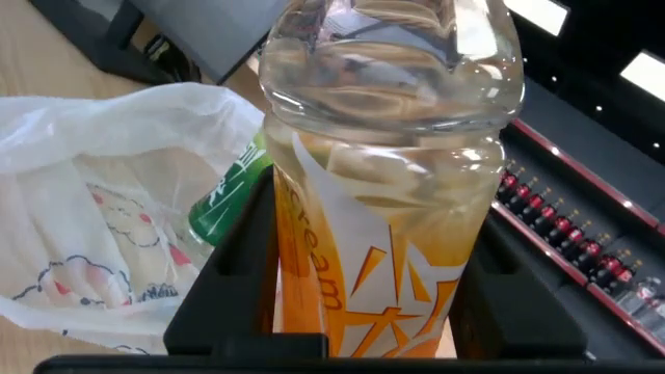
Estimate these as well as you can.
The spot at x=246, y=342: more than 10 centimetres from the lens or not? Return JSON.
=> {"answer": false}
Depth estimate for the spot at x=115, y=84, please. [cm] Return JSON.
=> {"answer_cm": 56.2}
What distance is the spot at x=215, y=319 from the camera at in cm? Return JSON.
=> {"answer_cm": 6.7}
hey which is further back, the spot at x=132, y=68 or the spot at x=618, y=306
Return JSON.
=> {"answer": "spot at x=618, y=306"}
